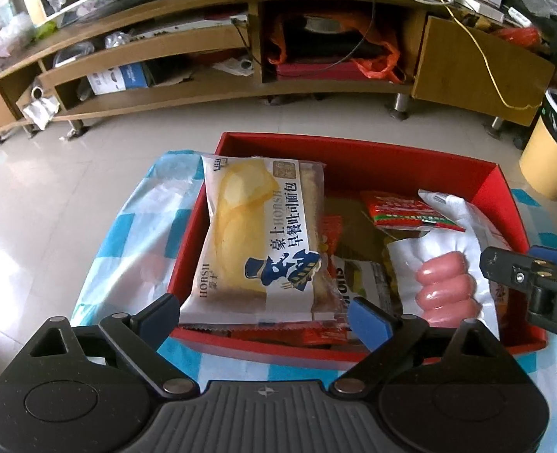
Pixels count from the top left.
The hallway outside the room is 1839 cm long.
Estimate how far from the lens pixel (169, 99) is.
27.8 inches.
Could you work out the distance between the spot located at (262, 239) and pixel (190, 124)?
About 29.5 inches apart.
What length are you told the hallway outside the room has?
1839 cm
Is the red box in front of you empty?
No, it holds several packages.
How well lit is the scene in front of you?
Brightly and clearly lit
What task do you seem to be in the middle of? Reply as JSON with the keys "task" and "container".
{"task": "picking up or placing packaged items", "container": "red box"}
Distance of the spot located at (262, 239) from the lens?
The spot located at (262, 239) sits about 7.1 inches away.
